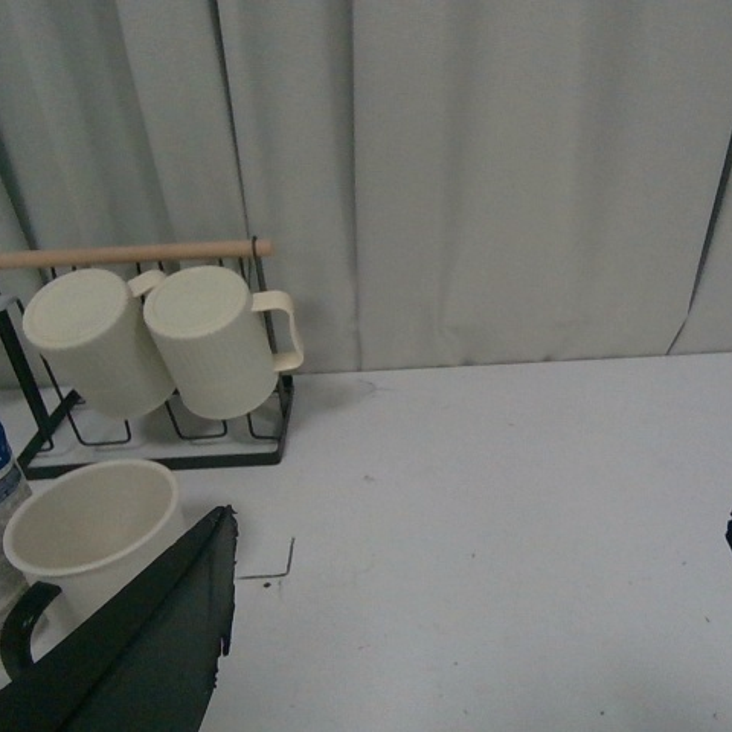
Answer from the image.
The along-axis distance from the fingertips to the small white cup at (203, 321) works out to 30.6 centimeters.
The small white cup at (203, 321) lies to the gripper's left.
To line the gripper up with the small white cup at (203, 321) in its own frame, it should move 15.2 centimeters left and 10.9 centimeters down.
